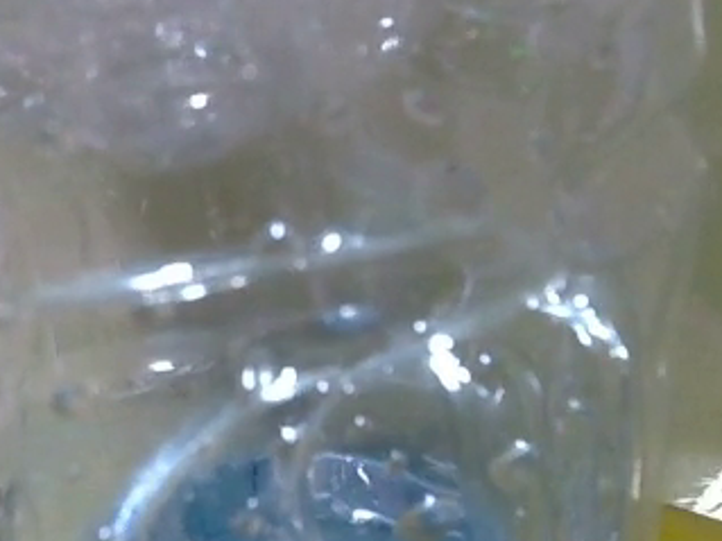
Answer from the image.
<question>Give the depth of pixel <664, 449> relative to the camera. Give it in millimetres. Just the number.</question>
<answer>104</answer>
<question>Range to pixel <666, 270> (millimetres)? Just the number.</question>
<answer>96</answer>
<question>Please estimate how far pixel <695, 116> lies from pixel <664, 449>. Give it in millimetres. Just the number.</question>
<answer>38</answer>
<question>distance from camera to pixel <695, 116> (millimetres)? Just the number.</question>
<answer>87</answer>
